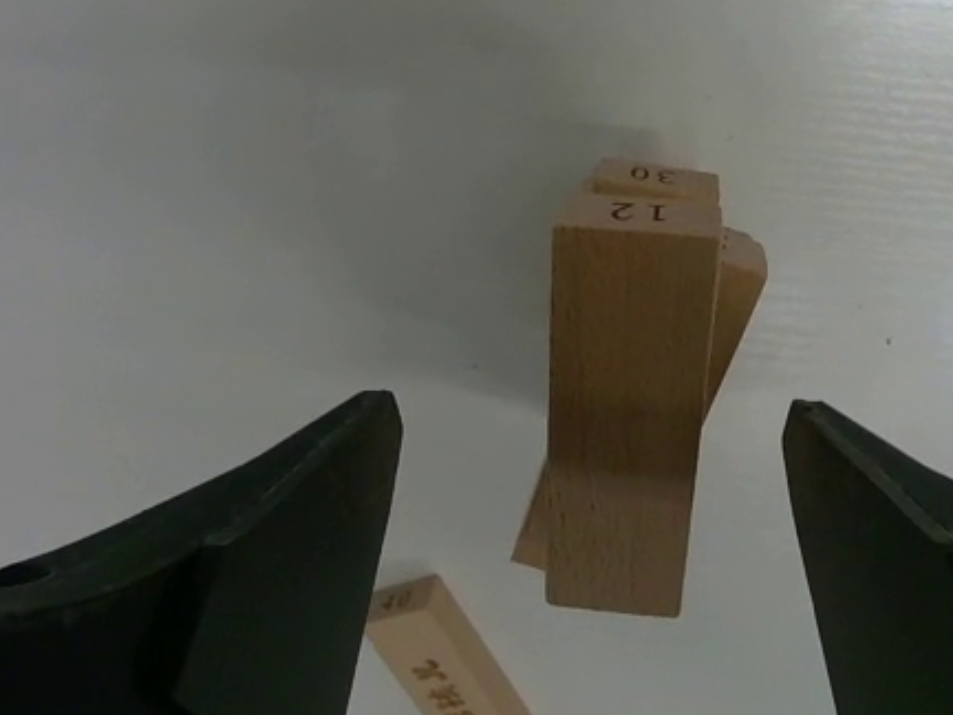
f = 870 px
> Suppose a depth sensor's output is colored so far things are bright and near things are dark. Which of the loose block located at (453, 678) or the top bar shows up darker? Answer in JSON.
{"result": "the top bar"}
> If this photo were printed on clear film and viewed from the front, would the loose block located at (453, 678) be on the left or right of the top bar? Answer in JSON.
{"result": "left"}
> If columns are counted from the image's left edge, is the loose block located at (453, 678)'s column number minus the top bar's negative or positive? Answer in JSON.
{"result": "negative"}
> Rotate this image 180 degrees: would the top bar then appear lower than the loose block located at (453, 678)? Answer in JSON.
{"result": "yes"}
